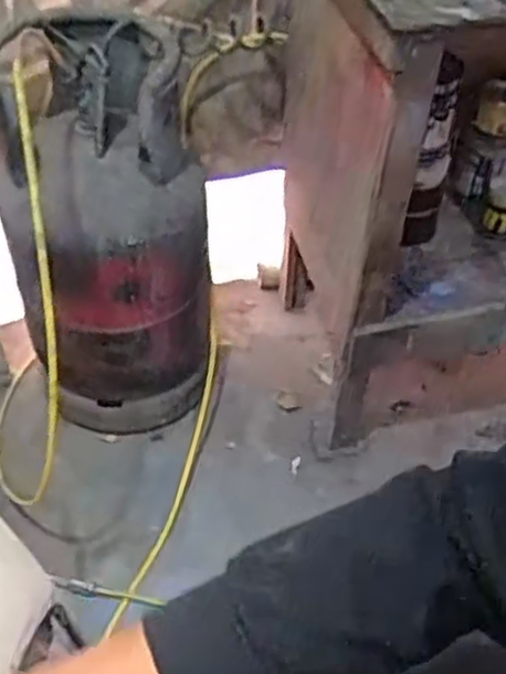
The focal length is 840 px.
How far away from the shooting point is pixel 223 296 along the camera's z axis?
5.389 feet

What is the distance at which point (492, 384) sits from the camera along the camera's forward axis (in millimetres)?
1466

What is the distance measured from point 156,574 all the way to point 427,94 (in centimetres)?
78.5

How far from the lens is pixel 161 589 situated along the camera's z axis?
4.005 feet

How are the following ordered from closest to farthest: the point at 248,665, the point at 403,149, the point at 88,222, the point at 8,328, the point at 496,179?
the point at 248,665
the point at 88,222
the point at 403,149
the point at 496,179
the point at 8,328

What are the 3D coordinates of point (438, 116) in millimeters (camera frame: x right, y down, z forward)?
(267, -317, 1212)

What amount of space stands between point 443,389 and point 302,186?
1.444ft

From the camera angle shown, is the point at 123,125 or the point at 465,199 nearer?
the point at 123,125

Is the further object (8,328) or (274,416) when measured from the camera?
(8,328)

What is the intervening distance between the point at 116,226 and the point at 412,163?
18.28 inches

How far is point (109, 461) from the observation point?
1.37 metres

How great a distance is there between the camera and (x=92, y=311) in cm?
120.5

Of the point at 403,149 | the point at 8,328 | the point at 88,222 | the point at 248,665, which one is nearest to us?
the point at 248,665

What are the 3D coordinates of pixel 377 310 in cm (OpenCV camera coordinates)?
(18.3, -3.8, 122.2)

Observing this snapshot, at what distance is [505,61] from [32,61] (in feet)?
2.21

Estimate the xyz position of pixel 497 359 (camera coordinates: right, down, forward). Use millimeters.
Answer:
(430, 39, 1448)

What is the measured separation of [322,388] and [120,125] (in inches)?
24.01

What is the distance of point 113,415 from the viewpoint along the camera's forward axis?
1400 mm

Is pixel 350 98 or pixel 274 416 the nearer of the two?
pixel 350 98

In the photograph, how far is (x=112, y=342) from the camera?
4.126 ft

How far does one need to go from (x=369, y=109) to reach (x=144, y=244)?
354mm

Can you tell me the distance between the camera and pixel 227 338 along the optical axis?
61.82 inches

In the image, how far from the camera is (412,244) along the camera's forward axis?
131.6cm
